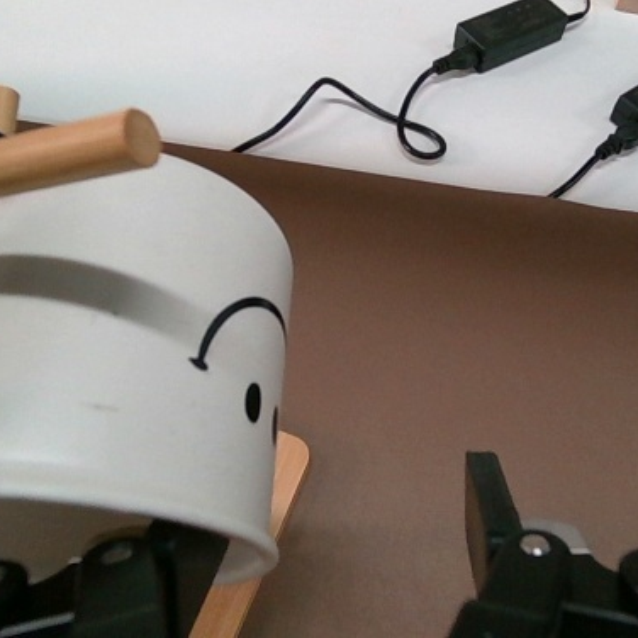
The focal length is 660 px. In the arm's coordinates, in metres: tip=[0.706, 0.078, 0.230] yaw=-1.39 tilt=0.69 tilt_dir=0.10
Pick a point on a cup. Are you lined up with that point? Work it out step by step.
Cup: pixel (95, 331)
Going straight down, the gripper lands at: (347, 593)
Offset right in the picture ≈ -0.049 m
Offset up in the picture ≈ 0.017 m
Picture right, in the arm's axes = (cos(yaw), sin(yaw)) = (cos(-1.39), sin(-1.39)) = (0.180, -0.984)
Picture up, in the arm's axes = (-sin(yaw), cos(yaw)) = (0.984, 0.180)
Move = offset right * picture right + offset up * picture up = -0.049 * (0.180, -0.984) + 0.017 * (0.984, 0.180) = (0.008, 0.051) m
Goal = tip + move = (0.706, 0.078) + (0.008, 0.051) = (0.714, 0.129) m
Distance to move = sqrt(0.008^2 + 0.051^2) = 0.052 m
Lined up (within 0.02 m)? 0.052 >= 0.02, so no
